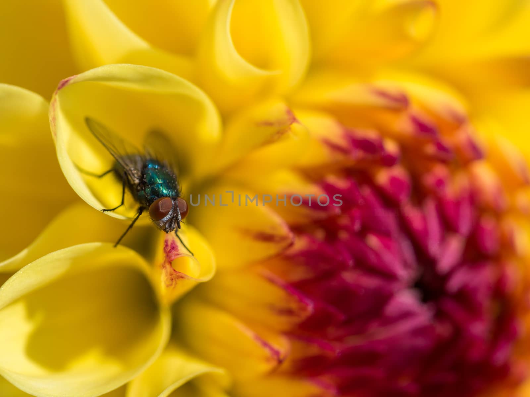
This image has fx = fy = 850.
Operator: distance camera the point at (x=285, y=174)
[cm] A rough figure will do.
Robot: 7 cm
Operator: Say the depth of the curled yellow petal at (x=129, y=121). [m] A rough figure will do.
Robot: 0.06 m
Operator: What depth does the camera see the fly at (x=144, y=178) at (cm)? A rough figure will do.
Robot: 7 cm
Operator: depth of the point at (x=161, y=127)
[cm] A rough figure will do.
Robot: 7 cm
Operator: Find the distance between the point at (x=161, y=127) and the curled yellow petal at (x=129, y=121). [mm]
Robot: 3 mm
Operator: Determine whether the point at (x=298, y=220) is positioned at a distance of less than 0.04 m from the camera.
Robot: nope
